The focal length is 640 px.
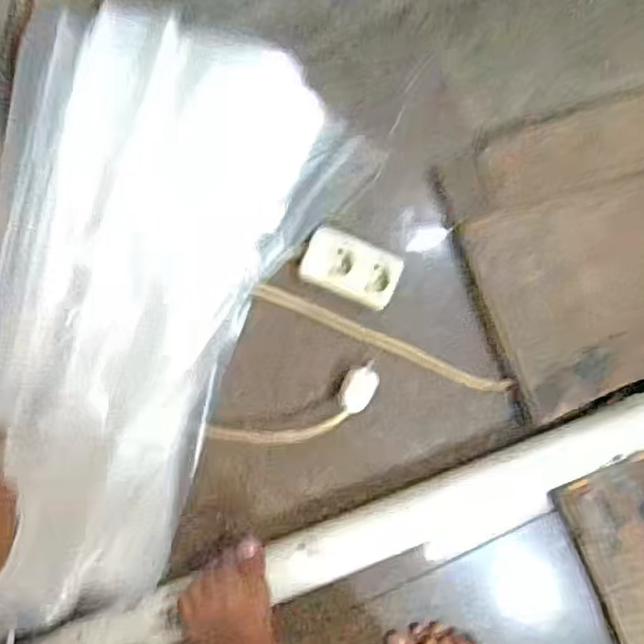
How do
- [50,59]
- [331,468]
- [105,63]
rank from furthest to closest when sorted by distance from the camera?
[331,468] > [105,63] > [50,59]

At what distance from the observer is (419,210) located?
728 millimetres

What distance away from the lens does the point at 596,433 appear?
0.73 metres

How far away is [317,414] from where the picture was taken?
2.413 feet

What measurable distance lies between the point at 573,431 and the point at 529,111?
14.68 inches

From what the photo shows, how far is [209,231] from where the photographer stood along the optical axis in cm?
68.9

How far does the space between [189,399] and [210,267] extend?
14.5 cm

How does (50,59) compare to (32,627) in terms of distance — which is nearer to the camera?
(50,59)

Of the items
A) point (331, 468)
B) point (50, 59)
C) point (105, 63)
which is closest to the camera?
point (50, 59)

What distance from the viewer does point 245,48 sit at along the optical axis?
2.289ft

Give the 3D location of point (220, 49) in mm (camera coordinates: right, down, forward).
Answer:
(-111, -295, 694)

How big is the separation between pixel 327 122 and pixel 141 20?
8.88 inches

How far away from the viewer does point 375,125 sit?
731mm

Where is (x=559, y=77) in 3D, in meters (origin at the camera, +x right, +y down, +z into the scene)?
(0.267, -0.275, 0.717)

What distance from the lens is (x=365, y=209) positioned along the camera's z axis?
731 mm

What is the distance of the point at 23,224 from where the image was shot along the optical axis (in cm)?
59.0

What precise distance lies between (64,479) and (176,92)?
42.5 centimetres

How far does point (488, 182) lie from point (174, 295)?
367mm

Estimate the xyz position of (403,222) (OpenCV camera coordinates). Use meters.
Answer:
(0.093, -0.113, 0.731)

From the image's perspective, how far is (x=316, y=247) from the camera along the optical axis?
2.294ft

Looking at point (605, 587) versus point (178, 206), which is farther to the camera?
point (605, 587)

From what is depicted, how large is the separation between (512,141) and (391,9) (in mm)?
211

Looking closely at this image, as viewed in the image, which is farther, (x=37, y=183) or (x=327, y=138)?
(x=327, y=138)
